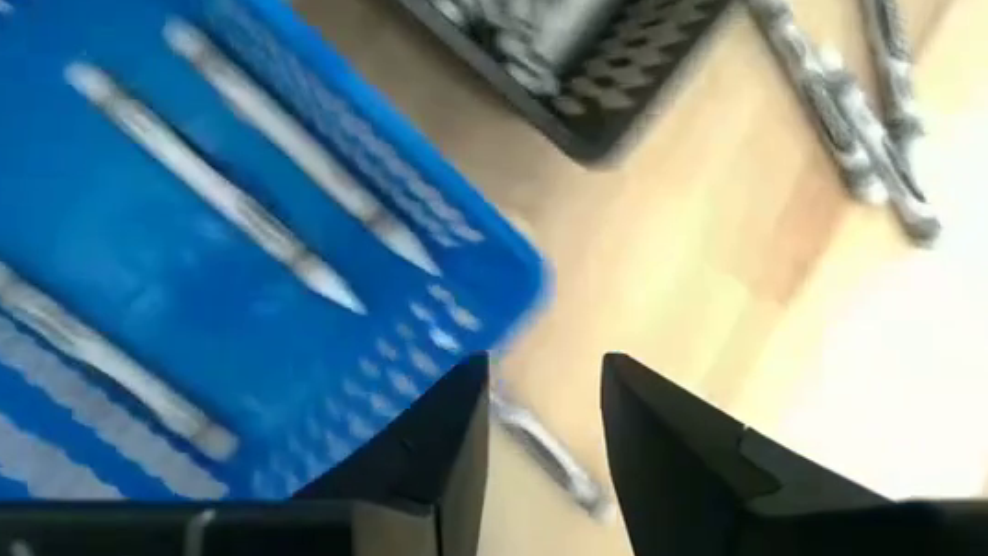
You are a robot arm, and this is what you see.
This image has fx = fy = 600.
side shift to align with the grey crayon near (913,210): 13 cm right
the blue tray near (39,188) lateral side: left
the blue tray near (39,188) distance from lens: 15 cm
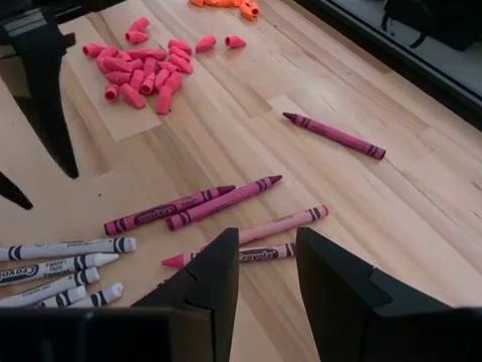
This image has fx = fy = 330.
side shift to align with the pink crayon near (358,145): 9 cm right
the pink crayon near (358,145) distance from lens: 27 cm
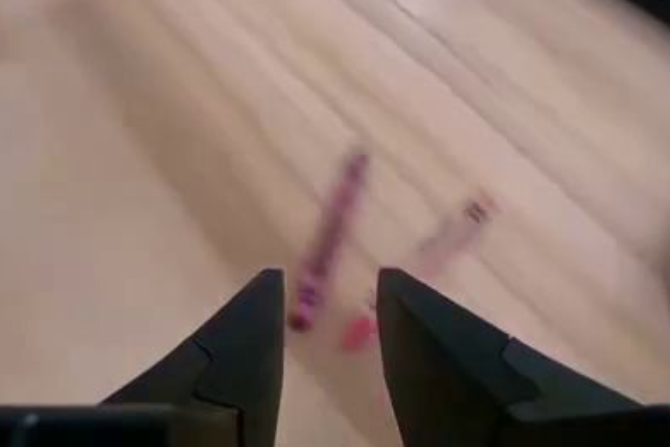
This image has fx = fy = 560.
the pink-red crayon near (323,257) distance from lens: 23 cm
